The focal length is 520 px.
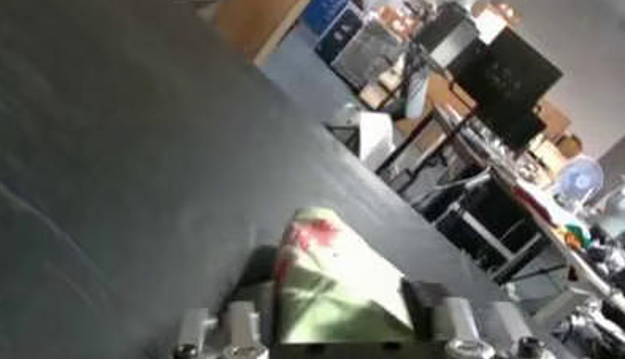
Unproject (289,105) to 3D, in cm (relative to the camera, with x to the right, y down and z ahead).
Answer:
(-2.4, -7.6, 53.8)

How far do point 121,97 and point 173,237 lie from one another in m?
0.11

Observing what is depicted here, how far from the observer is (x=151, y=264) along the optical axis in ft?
0.70

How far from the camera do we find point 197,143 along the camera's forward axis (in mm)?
328

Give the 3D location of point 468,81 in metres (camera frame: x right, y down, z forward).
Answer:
(0.669, -0.417, 2.212)

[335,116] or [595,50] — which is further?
[595,50]

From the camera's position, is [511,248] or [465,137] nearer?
[465,137]

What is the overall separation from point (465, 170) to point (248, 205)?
2.02 m

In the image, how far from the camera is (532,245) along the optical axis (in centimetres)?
232.4

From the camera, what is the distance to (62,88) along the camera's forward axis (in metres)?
0.26

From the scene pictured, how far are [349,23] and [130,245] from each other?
6.69 m

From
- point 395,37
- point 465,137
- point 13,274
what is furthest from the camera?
point 395,37

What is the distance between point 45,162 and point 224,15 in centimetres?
103.0

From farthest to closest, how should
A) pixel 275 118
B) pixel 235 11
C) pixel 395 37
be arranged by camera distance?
1. pixel 395 37
2. pixel 235 11
3. pixel 275 118

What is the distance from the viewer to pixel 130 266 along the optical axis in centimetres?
20.5

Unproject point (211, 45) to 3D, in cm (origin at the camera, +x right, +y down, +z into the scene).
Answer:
(-9.7, -13.0, 50.4)

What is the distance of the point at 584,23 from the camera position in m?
6.57

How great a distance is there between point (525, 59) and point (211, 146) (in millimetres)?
2062

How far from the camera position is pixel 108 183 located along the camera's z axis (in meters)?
0.23

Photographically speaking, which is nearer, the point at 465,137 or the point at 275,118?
the point at 275,118

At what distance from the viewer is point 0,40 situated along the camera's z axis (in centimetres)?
25.3

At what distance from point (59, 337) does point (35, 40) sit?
18.3 cm

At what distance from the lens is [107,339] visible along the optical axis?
0.17 metres
